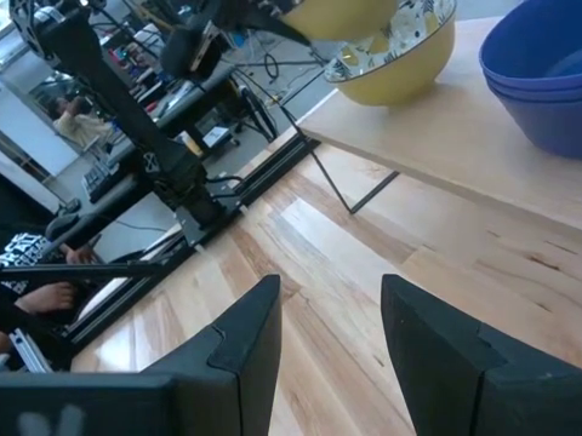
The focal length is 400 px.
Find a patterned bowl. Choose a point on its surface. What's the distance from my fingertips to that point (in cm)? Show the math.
Where the fingertips would meet: at (332, 287), depth: about 10.9 cm
Patterned bowl: at (384, 68), depth: about 31.3 cm
Ahead = object depth - fingertip depth = 31.3 - 10.9 = 20.4 cm
Right of the fingertips: about 6.2 cm
Down from the fingertips: about -14.0 cm
Straight-line distance = sqrt(ahead^2 + right^2 + down^2) = sqrt(20.4^2 + 6.2^2 + (-14.0)^2) = 25.5 cm
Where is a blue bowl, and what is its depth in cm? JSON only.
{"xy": [565, 44], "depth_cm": 23.5}
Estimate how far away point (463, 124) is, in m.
0.273
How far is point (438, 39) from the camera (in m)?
0.301
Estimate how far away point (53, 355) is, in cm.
68.3
